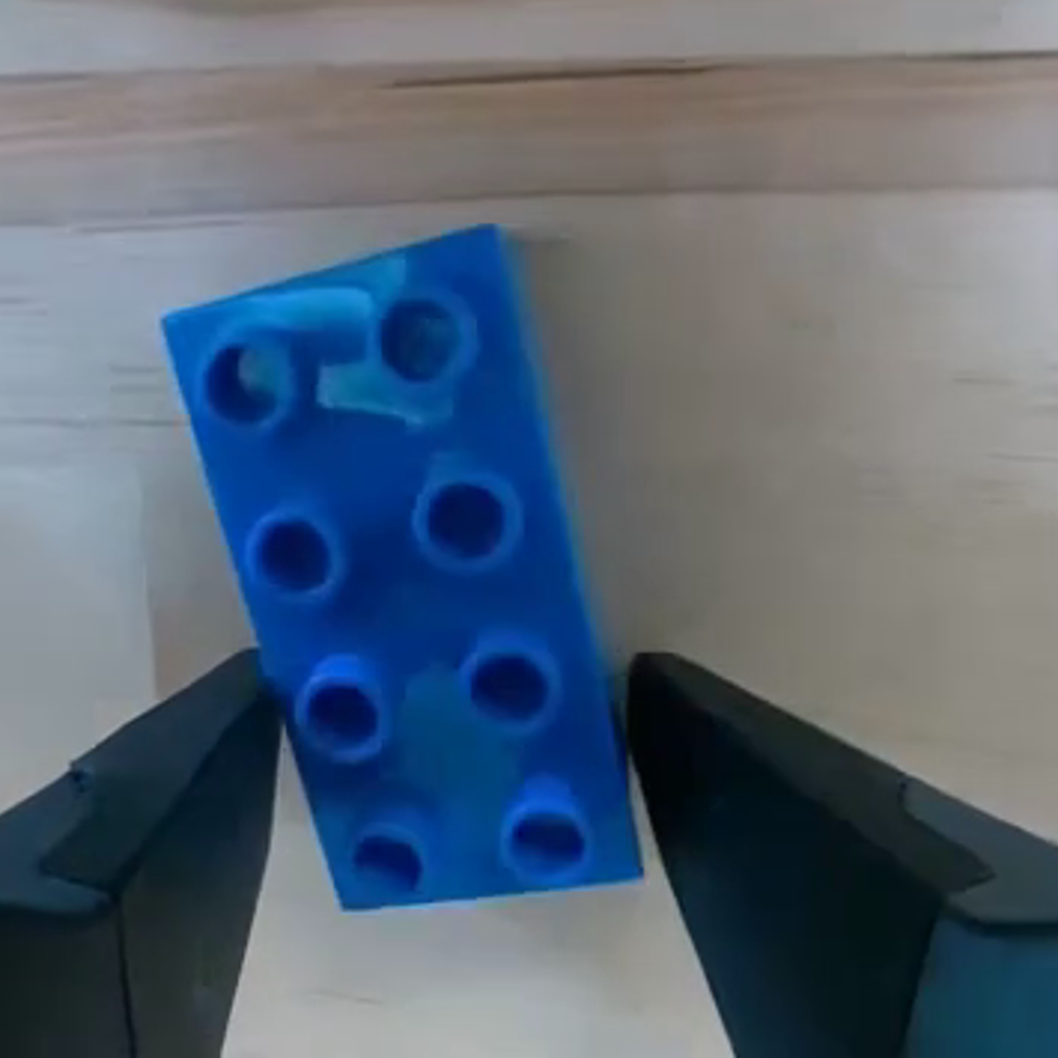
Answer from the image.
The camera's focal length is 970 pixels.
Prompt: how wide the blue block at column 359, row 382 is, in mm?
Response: ~30 mm

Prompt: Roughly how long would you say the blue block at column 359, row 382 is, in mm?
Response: ~60 mm

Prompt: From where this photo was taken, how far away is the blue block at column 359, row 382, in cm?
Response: ~8.3 cm

